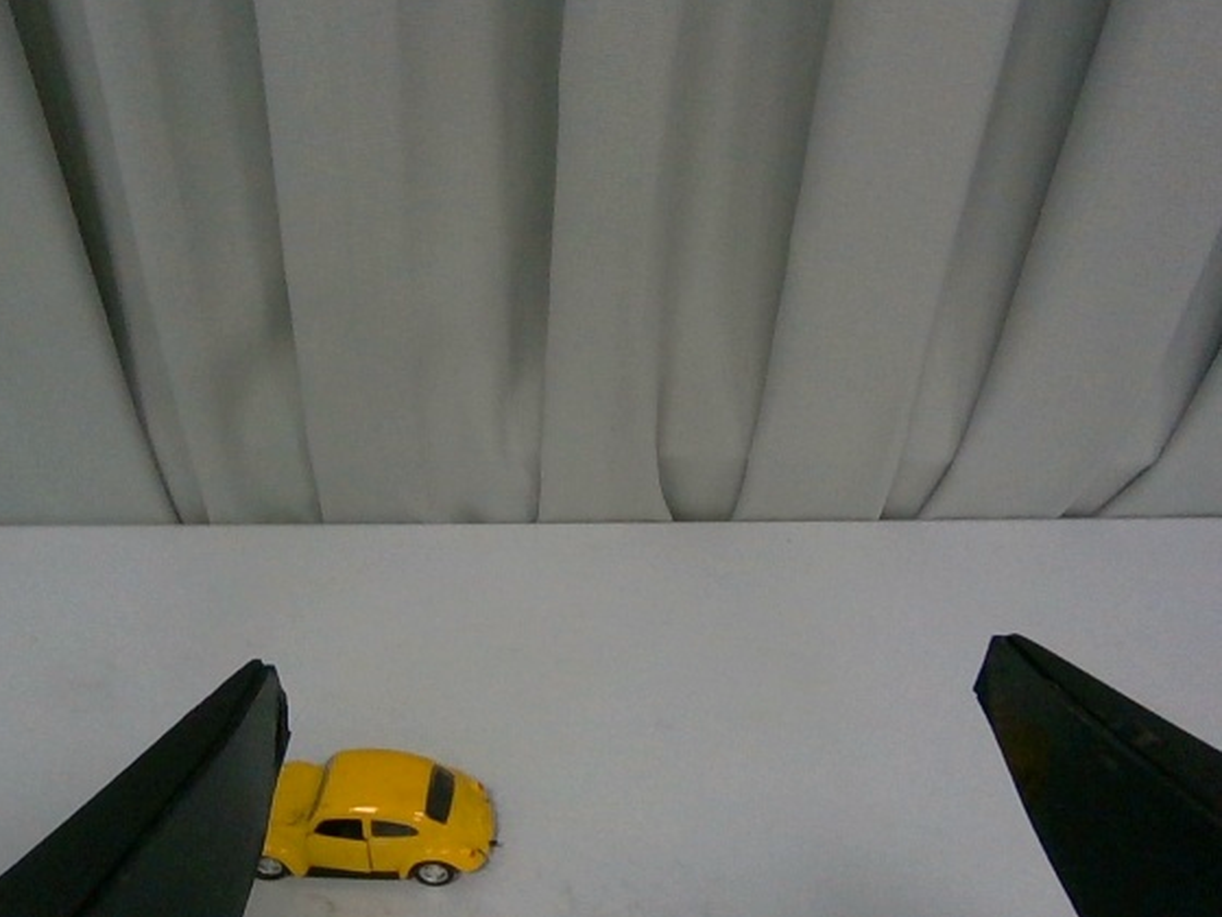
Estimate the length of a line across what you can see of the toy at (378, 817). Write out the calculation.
Actual size ~ 5.0 cm
Endpoints: (376, 876), (381, 750)
Size in pixels = sqrt((381 - 376)**2 + (876 - 750)**2) = 126 px
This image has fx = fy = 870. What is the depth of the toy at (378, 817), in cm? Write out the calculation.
Distance = focal length * actual size / size in pixels = 870 * 5.0 / 126 = 34.5 cm
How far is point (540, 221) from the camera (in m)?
0.471
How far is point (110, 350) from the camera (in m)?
0.515
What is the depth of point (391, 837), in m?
0.349
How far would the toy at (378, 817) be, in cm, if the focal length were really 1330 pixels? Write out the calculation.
Distance = focal length * actual size / size in pixels = 1330 * 5.0 / 126 = 52.8 cm
